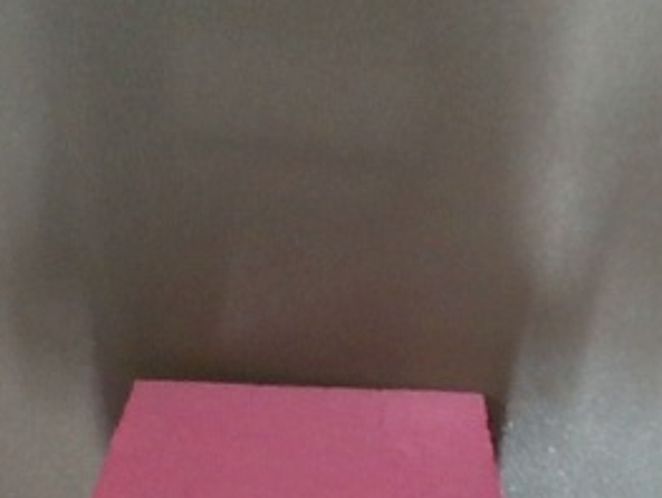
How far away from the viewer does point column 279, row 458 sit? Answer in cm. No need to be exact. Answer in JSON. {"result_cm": 14}
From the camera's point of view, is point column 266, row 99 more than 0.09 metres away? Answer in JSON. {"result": true}
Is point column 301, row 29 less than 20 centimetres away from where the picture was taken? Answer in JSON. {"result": true}
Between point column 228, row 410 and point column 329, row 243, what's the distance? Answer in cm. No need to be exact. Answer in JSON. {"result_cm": 3}
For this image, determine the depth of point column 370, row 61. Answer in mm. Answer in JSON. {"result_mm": 147}
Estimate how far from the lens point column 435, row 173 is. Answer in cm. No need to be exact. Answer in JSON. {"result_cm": 15}
